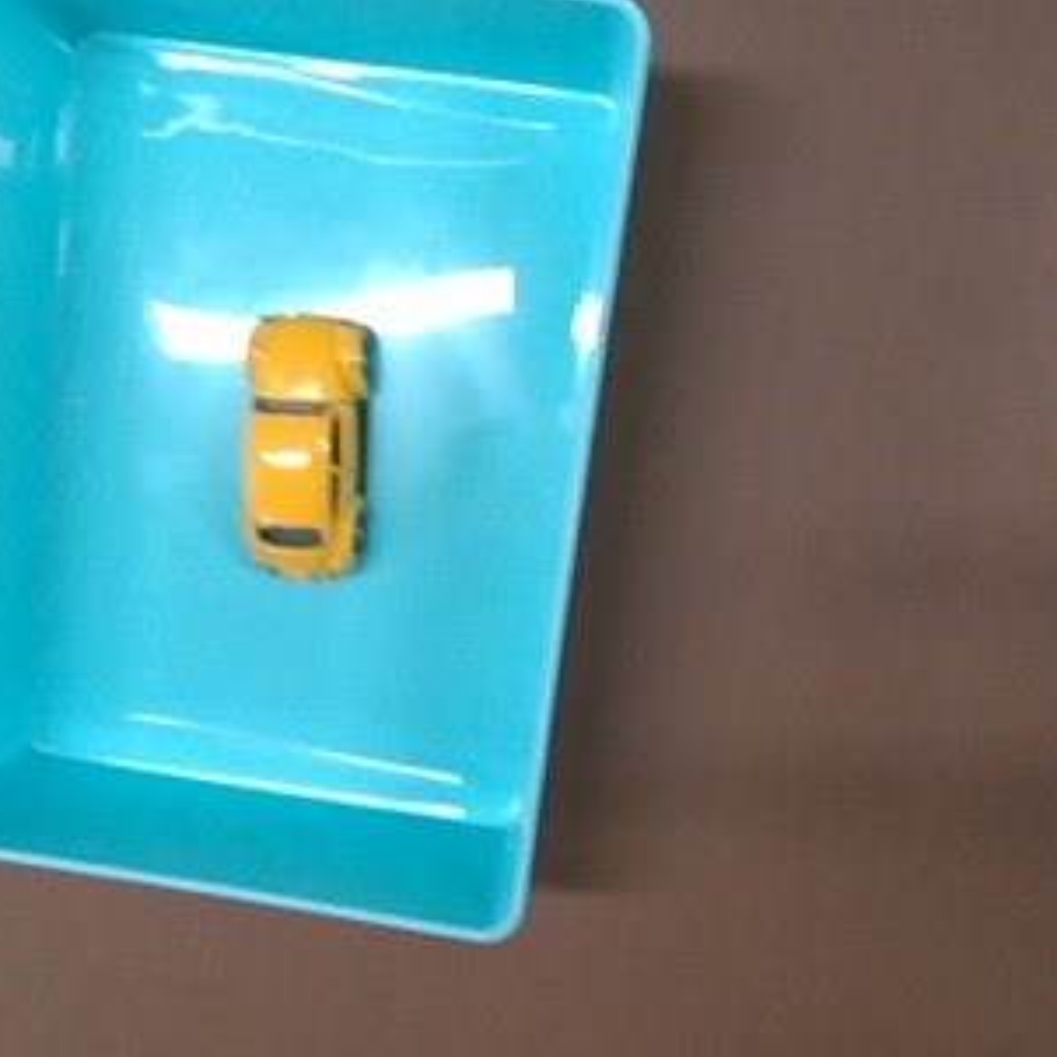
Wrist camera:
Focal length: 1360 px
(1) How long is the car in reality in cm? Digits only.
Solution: 10.3
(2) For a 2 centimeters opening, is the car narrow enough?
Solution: Nope.
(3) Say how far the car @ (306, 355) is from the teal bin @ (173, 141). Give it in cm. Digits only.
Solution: 10.7
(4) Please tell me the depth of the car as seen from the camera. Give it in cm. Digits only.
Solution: 52.7
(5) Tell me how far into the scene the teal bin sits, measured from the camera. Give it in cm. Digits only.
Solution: 54.1
